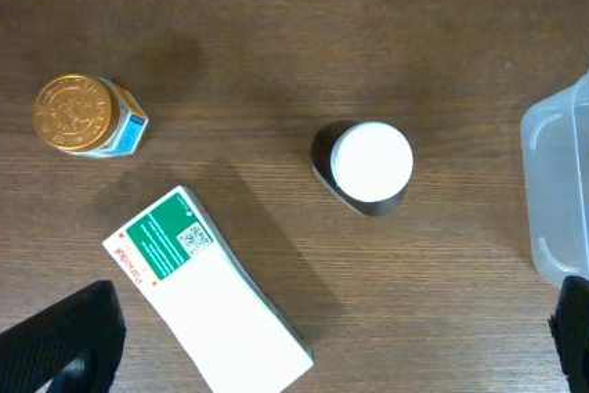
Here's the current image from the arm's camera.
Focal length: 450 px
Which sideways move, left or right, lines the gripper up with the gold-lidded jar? Left
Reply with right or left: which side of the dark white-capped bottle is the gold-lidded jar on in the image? Left
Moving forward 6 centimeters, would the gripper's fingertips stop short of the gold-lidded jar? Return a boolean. True
